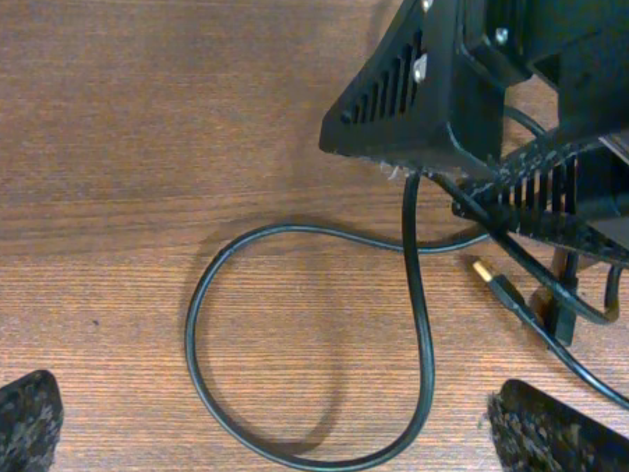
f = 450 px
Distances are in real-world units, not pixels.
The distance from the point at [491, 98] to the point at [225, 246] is 17.6 cm.
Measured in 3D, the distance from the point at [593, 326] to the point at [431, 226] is 10.4 cm.
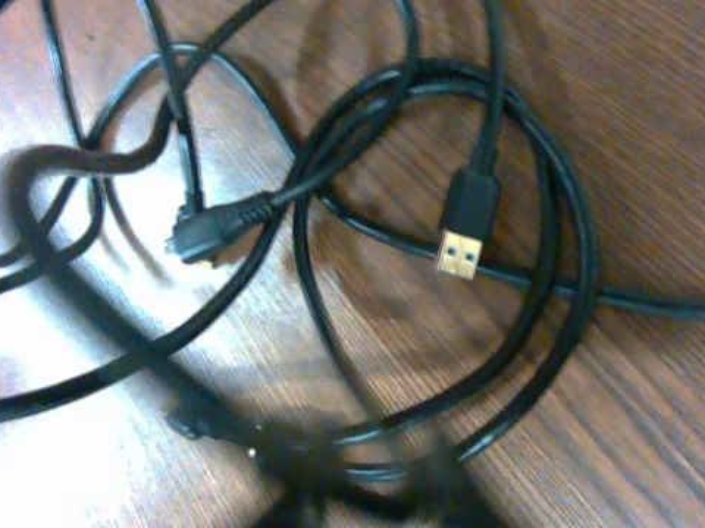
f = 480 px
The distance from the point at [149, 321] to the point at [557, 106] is 18.7 cm.
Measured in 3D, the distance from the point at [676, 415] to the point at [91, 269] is 24.8 cm.
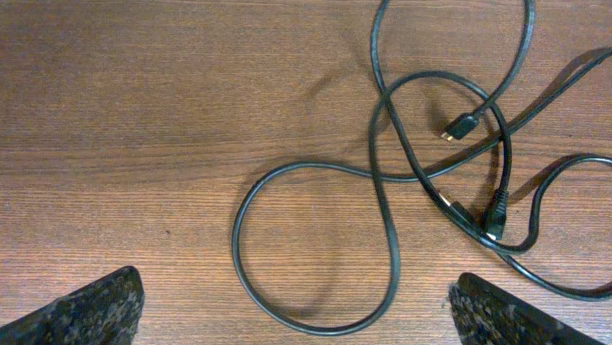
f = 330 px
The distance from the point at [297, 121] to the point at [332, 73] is 5.5 cm.
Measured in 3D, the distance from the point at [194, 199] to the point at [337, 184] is 11.2 cm.
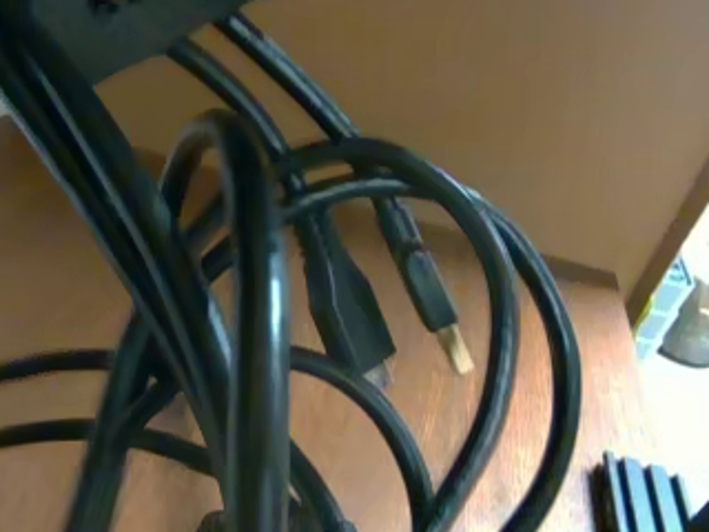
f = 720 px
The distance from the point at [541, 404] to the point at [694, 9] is 43.2 cm.
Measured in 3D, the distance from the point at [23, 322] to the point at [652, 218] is 68.9 cm.
